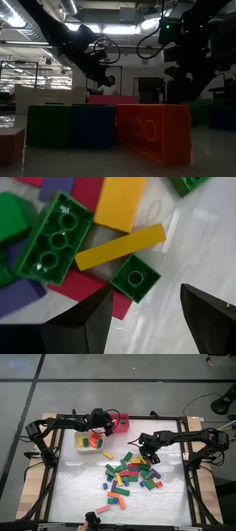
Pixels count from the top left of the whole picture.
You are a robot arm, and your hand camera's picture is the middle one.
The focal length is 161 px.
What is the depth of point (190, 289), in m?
0.094
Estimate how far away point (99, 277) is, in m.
0.158
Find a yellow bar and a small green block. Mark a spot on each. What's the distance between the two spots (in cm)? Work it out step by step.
Yellow bar: pixel (120, 247), depth ~ 13.0 cm
Small green block: pixel (135, 278), depth ~ 14.0 cm
Difference in the image plane ~ 2.9 cm
Depth difference = 14.0 - 13.0 = 1.0 cm
Total distance = sqrt(difference in the image plane**2 + depth difference**2) = sqrt(2.9**2 + 1.0**2) = 3.1 cm
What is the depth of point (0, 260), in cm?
12.5
